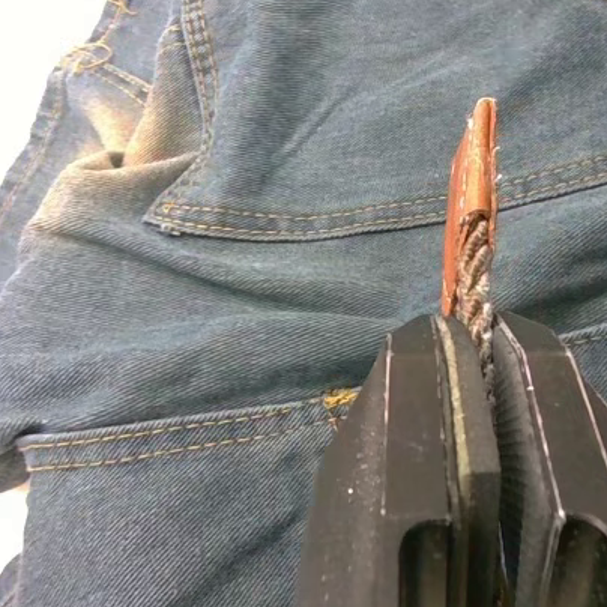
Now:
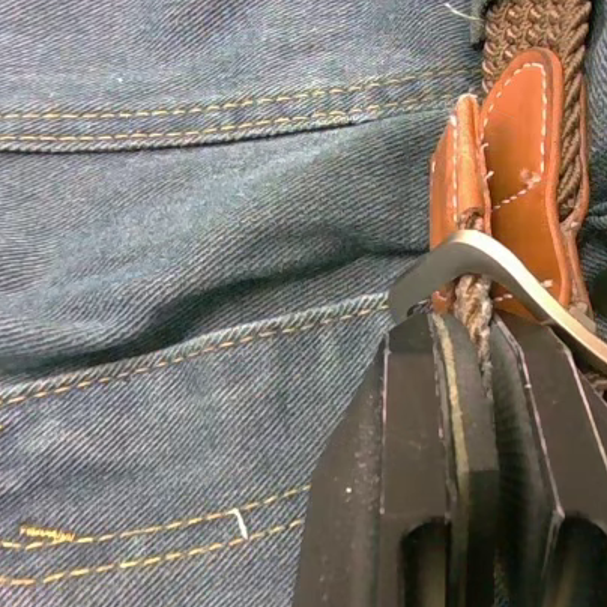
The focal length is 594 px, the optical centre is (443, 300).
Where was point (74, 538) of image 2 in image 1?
hidden
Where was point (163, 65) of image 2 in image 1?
hidden
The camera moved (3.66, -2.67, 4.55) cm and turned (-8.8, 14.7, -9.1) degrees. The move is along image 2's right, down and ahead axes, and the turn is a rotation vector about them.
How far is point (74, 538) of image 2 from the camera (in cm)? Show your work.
In image 1: hidden, so can't triangulate
Depth by eye ≈ 10.5 cm
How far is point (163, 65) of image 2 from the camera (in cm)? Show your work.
In image 1: hidden, so can't triangulate
Depth by eye ≈ 13.5 cm
